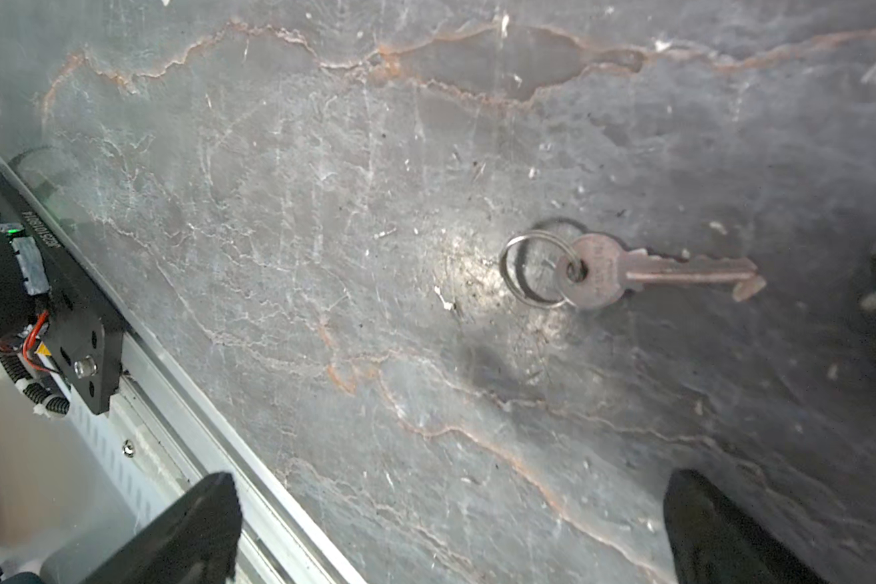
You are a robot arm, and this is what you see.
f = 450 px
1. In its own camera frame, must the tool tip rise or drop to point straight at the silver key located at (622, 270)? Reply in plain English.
For the fingers to point right at the silver key located at (622, 270), the wrist-cam view says move up.
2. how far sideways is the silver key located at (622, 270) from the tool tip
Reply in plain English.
Measured sideways from the fingers, the position of the silver key located at (622, 270) is 4.0 cm to the right.
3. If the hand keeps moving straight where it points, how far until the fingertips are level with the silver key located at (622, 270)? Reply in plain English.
Counting only the direction the gripper points, the silver key located at (622, 270) is ahead of the jaw tips by 2.9 cm.
